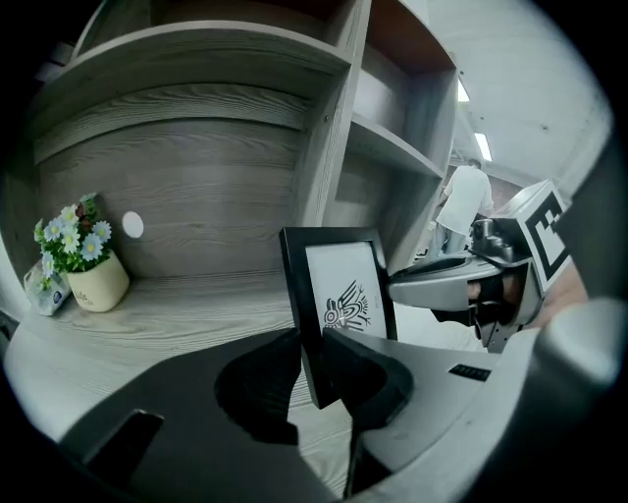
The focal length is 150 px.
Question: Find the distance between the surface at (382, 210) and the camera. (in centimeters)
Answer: 37.9 centimeters.

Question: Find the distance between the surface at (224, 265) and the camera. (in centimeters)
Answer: 27.9 centimeters.

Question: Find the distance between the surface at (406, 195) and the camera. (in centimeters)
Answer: 30.8 centimeters.

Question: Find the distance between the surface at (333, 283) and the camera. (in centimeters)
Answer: 12.3 centimeters.

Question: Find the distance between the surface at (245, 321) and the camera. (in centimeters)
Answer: 20.2 centimeters.

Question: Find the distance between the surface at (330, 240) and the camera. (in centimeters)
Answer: 12.8 centimeters.

